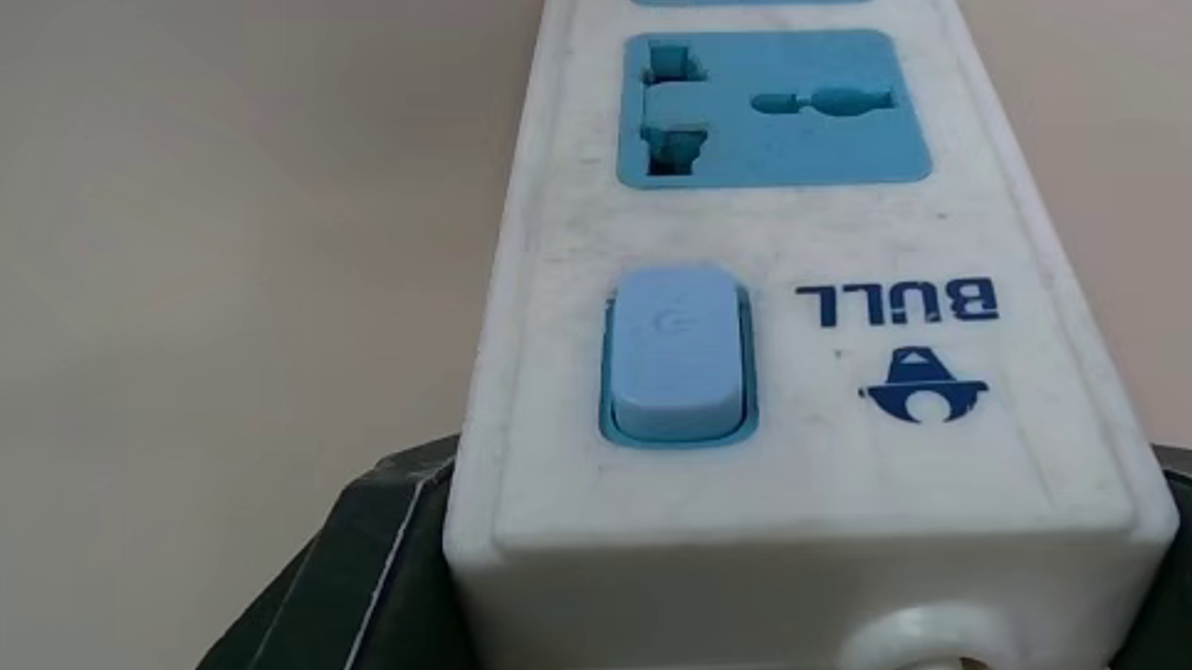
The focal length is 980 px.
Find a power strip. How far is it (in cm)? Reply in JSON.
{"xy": [804, 443], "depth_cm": 7.6}
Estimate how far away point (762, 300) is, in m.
0.089
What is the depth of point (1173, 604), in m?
0.075
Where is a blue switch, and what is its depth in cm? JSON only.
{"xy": [678, 315], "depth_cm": 8.2}
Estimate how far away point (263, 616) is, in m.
0.065
